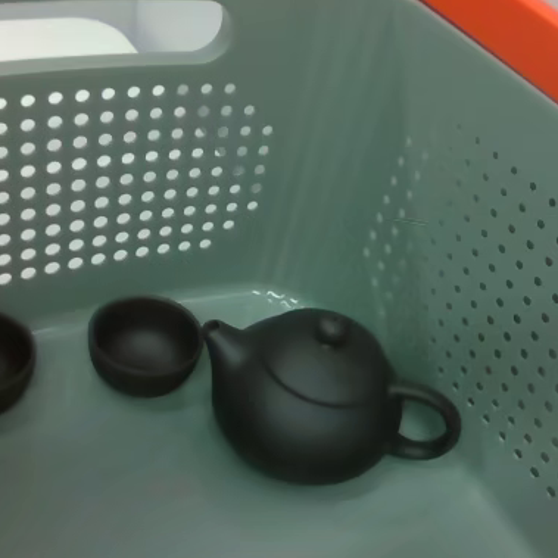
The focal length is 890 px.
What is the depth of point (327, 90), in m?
0.38
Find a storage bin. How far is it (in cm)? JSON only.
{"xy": [521, 214], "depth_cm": 34.0}
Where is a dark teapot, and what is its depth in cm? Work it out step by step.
Position in the image: (309, 395)
Edges: (215, 409), (410, 383)
Size in the image = sqrt((410 - 215)**2 + (409 - 383)**2) = 197 px
Physical size ~ 8.6 cm
Distance from the camera = focal length * physical size / size in the image = 890 * 8.6 / 197 = 38.9 cm
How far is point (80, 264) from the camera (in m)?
0.39
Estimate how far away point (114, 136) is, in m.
0.35
